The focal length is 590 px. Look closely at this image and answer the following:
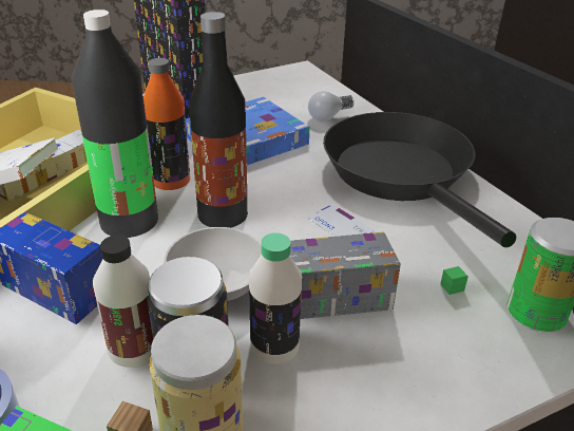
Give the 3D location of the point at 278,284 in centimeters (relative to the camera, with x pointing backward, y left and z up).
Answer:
(-60.7, 0.9, -7.0)

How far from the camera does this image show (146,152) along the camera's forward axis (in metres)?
0.797

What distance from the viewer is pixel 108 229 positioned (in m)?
0.842

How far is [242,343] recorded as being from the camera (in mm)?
692

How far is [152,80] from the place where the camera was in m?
0.856

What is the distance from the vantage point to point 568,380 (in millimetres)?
668

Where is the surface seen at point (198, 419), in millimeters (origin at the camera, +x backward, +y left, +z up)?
(-517, 76, -177)

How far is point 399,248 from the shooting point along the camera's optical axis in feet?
2.757

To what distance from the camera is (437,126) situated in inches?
41.49

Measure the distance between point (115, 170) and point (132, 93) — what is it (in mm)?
109

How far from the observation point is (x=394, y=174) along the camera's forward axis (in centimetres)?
98.8

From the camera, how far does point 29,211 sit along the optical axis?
30.35 inches

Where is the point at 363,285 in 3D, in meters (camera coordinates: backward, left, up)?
(-0.711, -0.089, -0.082)
